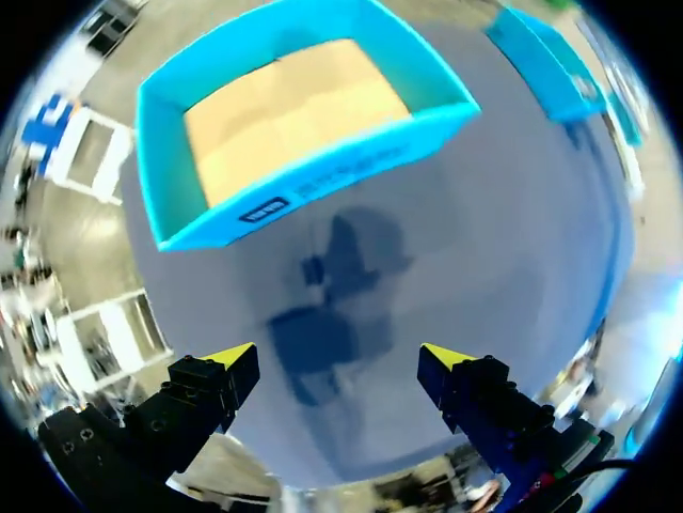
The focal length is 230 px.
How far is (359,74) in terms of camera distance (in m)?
0.283

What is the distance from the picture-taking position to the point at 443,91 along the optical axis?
0.187 meters

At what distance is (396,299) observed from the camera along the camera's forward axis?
327 mm

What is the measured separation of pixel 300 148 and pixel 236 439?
62.1cm

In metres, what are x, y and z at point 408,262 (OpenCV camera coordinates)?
(0.101, 0.001, 0.321)

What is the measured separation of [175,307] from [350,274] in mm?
328

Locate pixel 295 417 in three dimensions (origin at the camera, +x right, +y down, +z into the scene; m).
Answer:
(-0.086, 0.299, 0.354)

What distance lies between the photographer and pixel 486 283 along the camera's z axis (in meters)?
0.323

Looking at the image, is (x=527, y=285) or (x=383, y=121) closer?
(x=383, y=121)

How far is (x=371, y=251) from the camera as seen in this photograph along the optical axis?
32.0cm

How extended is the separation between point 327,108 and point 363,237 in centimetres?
21.3

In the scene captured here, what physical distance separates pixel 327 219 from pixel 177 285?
0.292 metres

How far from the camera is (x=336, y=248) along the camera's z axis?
0.320 m

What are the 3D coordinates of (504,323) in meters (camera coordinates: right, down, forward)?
(0.309, 0.116, 0.330)

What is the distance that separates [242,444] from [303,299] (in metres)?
0.419

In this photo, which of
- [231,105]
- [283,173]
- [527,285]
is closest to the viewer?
[283,173]

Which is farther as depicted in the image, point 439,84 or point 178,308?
point 178,308

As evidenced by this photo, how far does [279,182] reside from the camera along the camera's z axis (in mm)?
181

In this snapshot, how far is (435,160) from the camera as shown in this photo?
0.304 m

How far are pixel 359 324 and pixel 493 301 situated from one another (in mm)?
243

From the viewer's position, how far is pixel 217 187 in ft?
1.007

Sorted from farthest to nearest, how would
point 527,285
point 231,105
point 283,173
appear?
point 527,285 > point 231,105 > point 283,173

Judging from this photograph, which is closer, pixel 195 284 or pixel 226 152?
pixel 226 152
